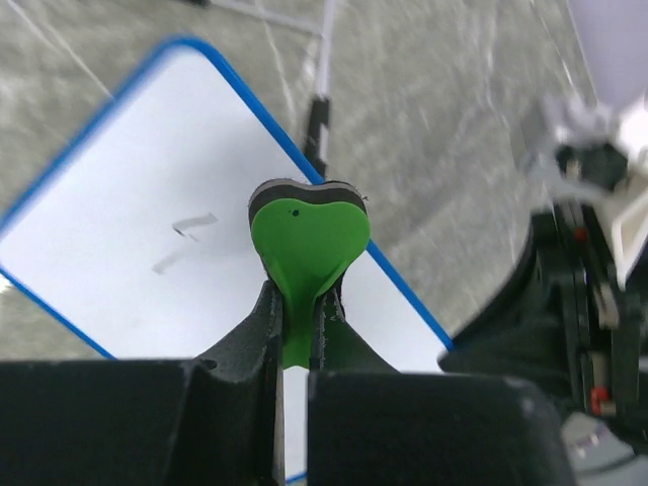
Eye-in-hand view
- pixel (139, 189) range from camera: 0.23 m
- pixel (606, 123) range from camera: 0.15 m
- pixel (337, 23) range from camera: 0.36 m
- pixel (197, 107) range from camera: 0.21 m
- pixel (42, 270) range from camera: 0.26 m
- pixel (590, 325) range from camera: 0.19 m
